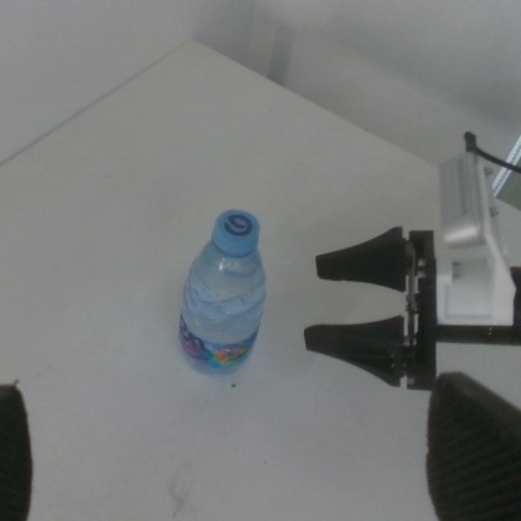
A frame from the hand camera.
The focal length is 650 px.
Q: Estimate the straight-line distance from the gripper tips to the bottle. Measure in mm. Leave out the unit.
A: 359
